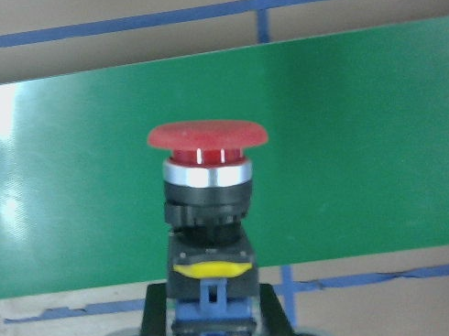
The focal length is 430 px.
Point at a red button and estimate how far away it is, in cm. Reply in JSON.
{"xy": [197, 142], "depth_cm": 13.8}
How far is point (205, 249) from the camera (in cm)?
13.8
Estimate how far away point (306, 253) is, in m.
0.288
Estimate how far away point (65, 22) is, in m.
0.349
